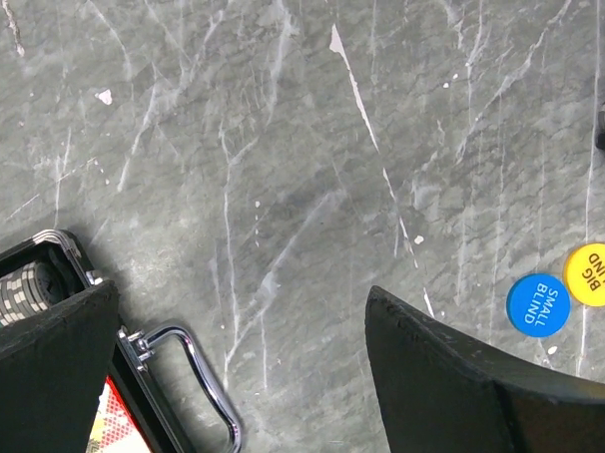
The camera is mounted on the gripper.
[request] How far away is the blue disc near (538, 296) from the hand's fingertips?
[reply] 29.2 cm.
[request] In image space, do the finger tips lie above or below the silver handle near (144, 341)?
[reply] Above.
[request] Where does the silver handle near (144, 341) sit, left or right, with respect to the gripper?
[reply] Left.
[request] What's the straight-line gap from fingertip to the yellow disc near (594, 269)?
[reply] 33.1 cm.
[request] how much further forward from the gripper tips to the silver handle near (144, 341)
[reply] 4.9 cm.
